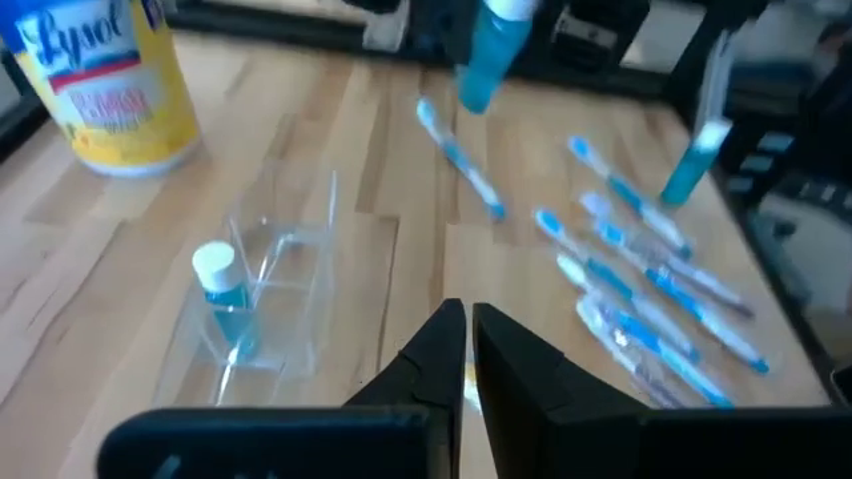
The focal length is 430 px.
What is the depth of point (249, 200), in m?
0.409
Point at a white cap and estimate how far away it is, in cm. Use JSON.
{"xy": [220, 273], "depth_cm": 24.3}
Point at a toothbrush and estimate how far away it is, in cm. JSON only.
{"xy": [442, 135], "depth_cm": 51.5}
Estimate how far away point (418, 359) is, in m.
0.073
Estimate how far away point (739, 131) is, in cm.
65.2
